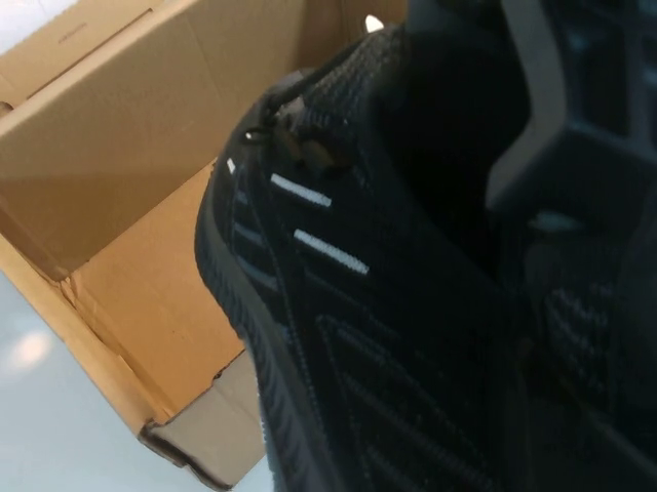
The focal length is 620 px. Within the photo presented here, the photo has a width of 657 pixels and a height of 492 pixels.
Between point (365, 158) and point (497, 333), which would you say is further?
point (365, 158)

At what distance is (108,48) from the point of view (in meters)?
0.41

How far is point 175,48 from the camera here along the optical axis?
418mm

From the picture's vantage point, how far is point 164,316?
1.442 ft

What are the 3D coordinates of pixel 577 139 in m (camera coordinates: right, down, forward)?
(0.030, -0.014, 0.076)

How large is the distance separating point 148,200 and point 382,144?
1.244 feet

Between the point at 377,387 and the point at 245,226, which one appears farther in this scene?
the point at 245,226

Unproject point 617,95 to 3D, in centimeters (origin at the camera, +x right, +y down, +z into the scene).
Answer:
(3.6, -2.0, 7.8)

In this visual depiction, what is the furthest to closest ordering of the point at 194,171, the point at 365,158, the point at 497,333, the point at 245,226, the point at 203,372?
the point at 194,171, the point at 203,372, the point at 245,226, the point at 365,158, the point at 497,333

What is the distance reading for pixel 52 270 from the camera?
1.497 feet

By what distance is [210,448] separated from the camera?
29.9 centimetres

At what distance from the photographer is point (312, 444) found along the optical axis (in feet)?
0.39

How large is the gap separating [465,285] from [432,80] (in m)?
0.04

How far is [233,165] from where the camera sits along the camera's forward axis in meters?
0.17

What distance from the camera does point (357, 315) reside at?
0.13m

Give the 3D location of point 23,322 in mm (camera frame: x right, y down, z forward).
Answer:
(-220, 46, 458)

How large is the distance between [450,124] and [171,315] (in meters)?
0.34

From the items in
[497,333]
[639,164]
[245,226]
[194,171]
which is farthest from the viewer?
[194,171]

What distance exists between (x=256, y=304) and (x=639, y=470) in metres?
0.10

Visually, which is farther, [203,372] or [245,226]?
[203,372]

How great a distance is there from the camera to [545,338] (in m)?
0.10

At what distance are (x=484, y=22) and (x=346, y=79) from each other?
0.125 ft

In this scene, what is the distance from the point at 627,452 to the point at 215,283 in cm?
12.9
